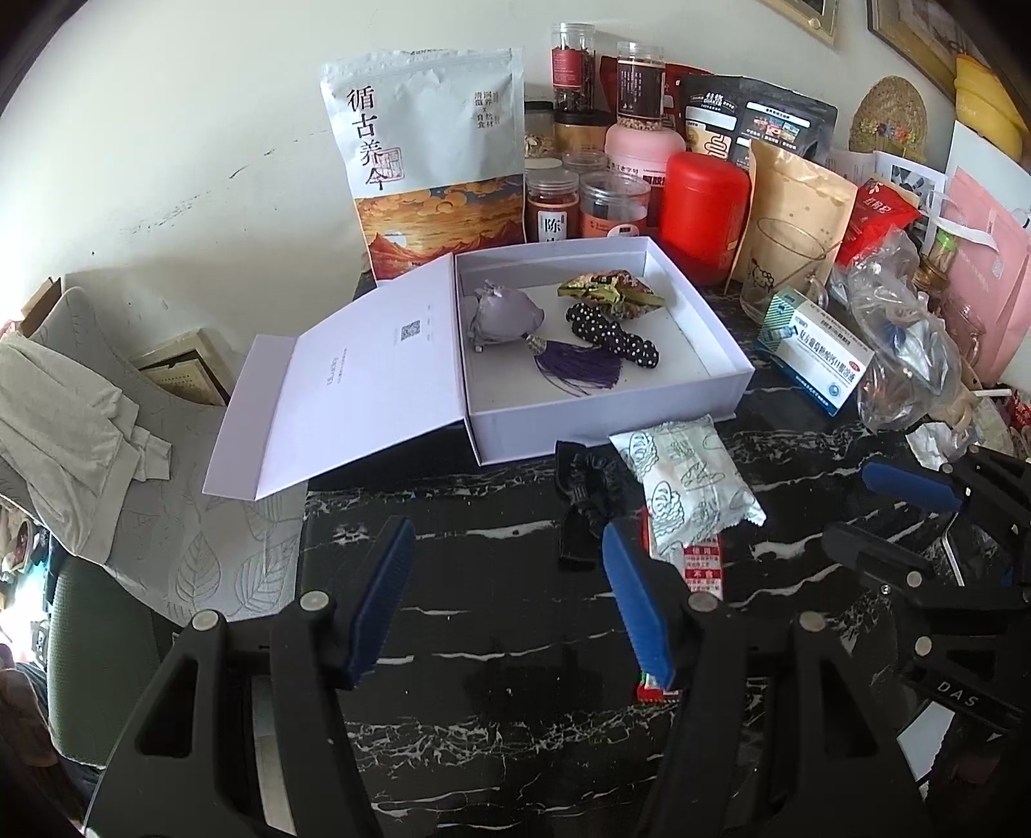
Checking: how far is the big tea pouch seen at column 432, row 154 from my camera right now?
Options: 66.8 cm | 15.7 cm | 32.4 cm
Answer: 32.4 cm
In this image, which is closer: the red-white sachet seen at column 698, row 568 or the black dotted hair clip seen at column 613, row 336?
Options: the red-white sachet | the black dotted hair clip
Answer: the red-white sachet
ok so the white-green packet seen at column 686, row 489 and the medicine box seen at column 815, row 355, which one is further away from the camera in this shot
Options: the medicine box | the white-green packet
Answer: the medicine box
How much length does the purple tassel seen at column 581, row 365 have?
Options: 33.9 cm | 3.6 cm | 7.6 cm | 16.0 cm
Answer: 7.6 cm
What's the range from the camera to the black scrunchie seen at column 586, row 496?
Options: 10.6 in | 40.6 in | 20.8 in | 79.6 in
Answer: 10.6 in
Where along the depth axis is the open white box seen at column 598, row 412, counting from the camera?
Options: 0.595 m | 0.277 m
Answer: 0.277 m
